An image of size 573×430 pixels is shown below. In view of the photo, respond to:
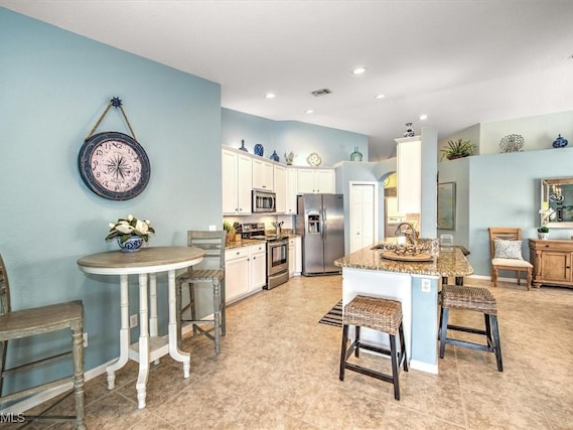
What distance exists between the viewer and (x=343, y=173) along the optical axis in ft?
19.5

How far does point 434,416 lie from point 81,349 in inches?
92.1

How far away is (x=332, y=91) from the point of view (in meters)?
3.96

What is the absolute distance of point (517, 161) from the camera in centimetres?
523

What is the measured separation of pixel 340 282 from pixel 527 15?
4.23m

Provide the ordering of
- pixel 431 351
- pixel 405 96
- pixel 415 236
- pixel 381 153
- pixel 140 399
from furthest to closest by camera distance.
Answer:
pixel 381 153
pixel 405 96
pixel 415 236
pixel 431 351
pixel 140 399

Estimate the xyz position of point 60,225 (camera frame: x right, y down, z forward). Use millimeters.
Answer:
(-1863, 83, 2190)

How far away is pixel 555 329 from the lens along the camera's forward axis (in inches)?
126

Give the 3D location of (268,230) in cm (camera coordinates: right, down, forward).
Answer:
(-38, 31, 556)

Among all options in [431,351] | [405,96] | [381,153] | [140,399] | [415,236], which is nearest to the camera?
[140,399]

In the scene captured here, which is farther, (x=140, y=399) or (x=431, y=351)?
(x=431, y=351)

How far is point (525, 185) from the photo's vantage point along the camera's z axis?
5.19 m

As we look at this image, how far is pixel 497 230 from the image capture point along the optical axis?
17.3ft

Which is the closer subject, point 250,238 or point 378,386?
point 378,386

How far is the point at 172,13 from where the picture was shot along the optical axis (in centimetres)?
219

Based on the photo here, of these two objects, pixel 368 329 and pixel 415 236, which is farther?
pixel 415 236

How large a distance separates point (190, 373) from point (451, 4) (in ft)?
12.3

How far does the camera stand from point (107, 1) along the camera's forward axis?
2.02 metres

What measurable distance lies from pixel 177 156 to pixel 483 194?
5.64m

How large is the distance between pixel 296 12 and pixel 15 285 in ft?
9.97

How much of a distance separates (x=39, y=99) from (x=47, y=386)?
81.2 inches

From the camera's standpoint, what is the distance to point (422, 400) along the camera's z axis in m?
2.02

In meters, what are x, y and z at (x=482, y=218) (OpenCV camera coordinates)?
(3.85, 0.06, 5.49)
